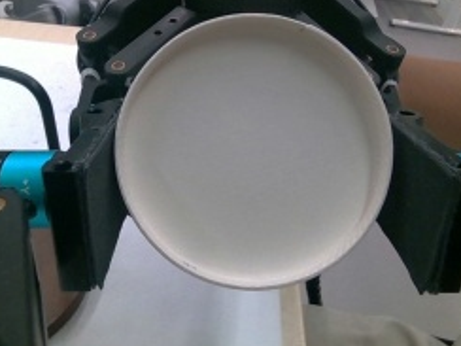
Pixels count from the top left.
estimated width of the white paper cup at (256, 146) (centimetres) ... 5.3
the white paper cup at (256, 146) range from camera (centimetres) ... 8.2
